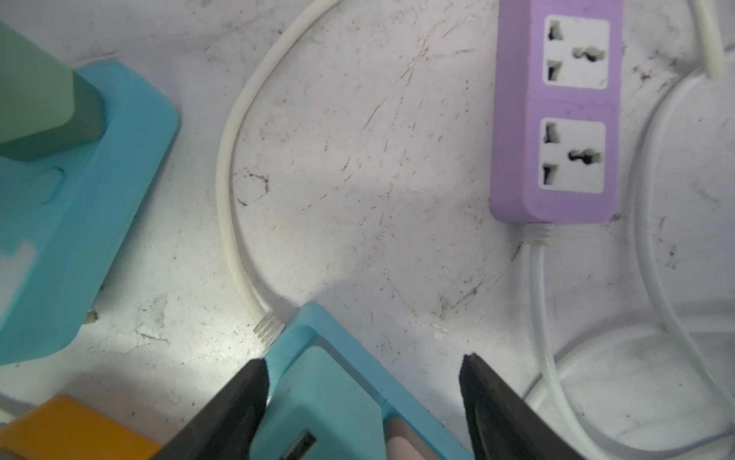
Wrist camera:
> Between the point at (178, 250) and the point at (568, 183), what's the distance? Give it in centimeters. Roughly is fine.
Approximately 21 cm.
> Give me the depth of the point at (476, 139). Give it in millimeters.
Approximately 160 mm.
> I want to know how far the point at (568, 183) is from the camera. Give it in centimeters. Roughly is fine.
Approximately 13 cm.
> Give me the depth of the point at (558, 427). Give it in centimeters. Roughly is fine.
Approximately 16 cm.
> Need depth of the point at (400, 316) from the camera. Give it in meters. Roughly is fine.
Approximately 0.16 m.
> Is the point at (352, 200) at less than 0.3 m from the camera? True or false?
True.
